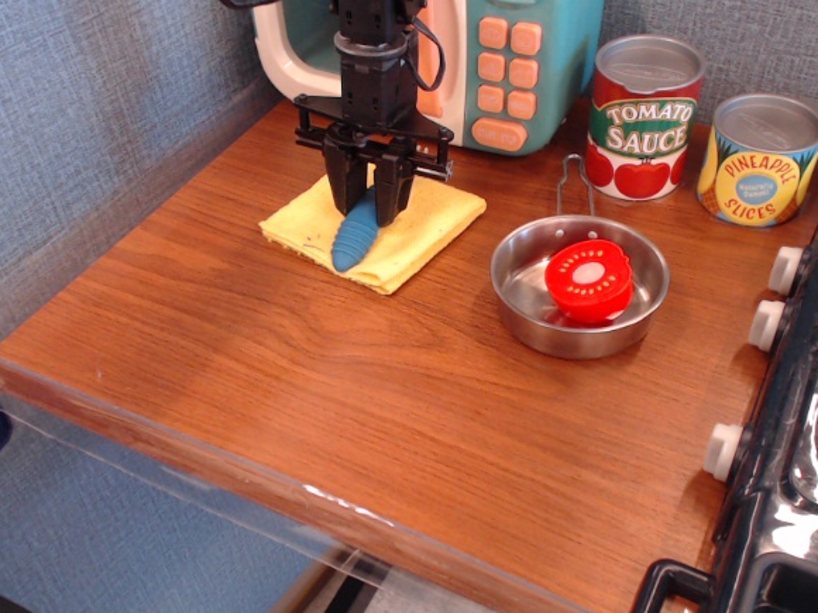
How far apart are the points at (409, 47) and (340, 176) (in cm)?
8.7
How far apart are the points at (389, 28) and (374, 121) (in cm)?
5.4
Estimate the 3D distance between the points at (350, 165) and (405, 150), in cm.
4.2
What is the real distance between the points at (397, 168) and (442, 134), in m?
0.03
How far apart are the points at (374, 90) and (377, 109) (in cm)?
1.1
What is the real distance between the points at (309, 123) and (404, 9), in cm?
10.2
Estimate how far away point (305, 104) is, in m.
0.51
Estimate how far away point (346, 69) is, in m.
0.48
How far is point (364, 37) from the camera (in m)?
0.46
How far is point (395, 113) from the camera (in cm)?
50.0
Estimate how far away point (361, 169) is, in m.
0.54
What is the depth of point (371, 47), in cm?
46.6
